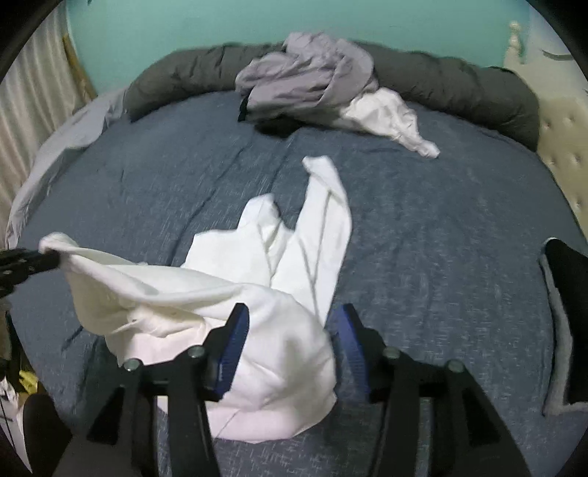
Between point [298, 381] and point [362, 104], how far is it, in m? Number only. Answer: 0.554
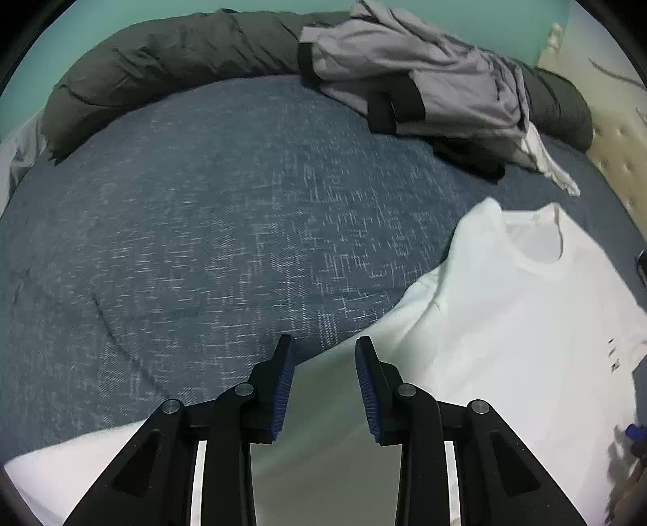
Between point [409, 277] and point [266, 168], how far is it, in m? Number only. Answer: 0.166
